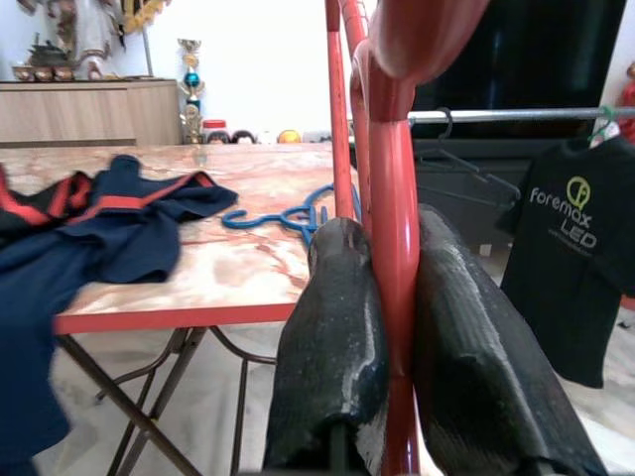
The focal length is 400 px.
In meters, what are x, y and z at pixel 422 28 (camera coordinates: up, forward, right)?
(0.031, 0.060, 0.015)

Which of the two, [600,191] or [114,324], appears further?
[600,191]

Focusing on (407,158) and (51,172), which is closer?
(407,158)

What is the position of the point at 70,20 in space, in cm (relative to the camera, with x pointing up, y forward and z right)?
(70.9, 133.9, -84.4)

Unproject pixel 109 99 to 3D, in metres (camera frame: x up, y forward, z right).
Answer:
(0.386, 1.171, -0.624)

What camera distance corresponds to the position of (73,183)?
1.548 feet

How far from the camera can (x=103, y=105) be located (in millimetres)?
1175

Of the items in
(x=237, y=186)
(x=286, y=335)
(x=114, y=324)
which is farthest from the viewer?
(x=237, y=186)

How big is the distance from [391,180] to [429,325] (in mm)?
26

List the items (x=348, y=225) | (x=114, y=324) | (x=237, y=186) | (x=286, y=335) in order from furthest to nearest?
(x=237, y=186) → (x=114, y=324) → (x=348, y=225) → (x=286, y=335)

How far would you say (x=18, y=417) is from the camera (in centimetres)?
30.8

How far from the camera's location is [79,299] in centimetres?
32.5

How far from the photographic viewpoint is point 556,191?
3.427ft

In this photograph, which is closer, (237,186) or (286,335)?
(286,335)

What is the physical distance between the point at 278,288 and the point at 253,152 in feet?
2.173

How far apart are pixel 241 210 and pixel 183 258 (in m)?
0.137

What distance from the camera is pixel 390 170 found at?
0.240ft

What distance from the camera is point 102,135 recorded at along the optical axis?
1.204m

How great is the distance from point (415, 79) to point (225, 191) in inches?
21.25

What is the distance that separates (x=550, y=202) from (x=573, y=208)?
0.067 metres

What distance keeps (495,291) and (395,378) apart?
23 millimetres

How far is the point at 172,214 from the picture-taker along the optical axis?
0.468 m

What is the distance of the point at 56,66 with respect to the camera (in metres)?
1.191
